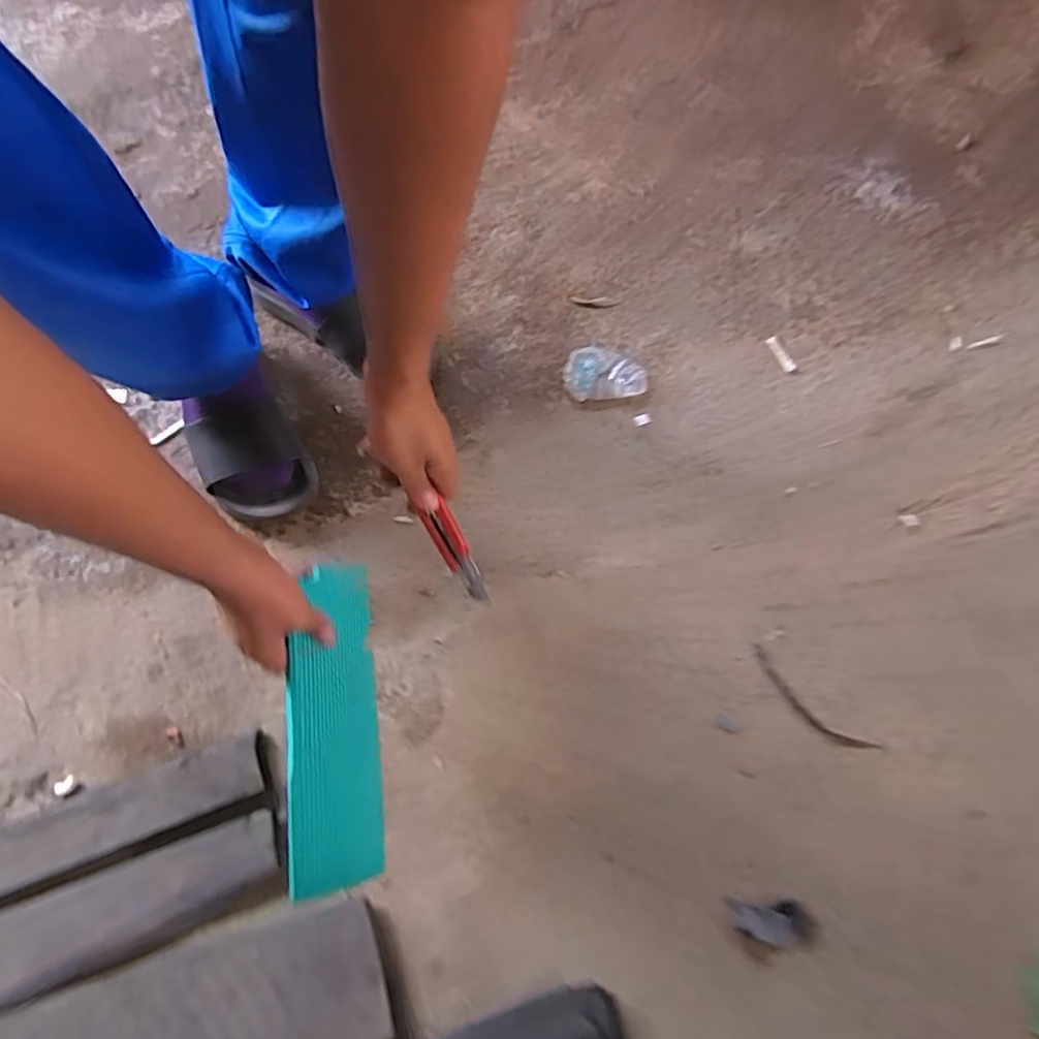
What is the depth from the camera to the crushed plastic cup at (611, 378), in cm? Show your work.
Opposite edges: (562, 375), (647, 375)
Actual size across the line of sight ≈ 11.1 cm
Size in the image = 647 - 562 = 85 px
Focal length ≈ 630 px
Depth = focal length · actual size / size in the image = 630 · 11.1 / 85 = 82.3 cm
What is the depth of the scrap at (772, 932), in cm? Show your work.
Opposite edges: (731, 925), (819, 926)
Actual size across the line of sight ≈ 8.6 cm
Size in the image = √((819 - 731)² + (926 - 925)²) = 88 px
Depth = focal length · actual size / size in the image = 630 · 8.6 / 88 = 61.6 cm
